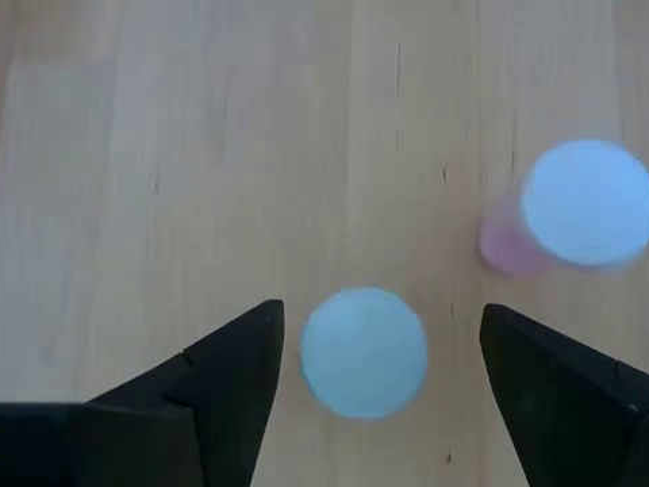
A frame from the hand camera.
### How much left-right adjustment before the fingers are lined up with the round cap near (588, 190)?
Right by 0.038 m.

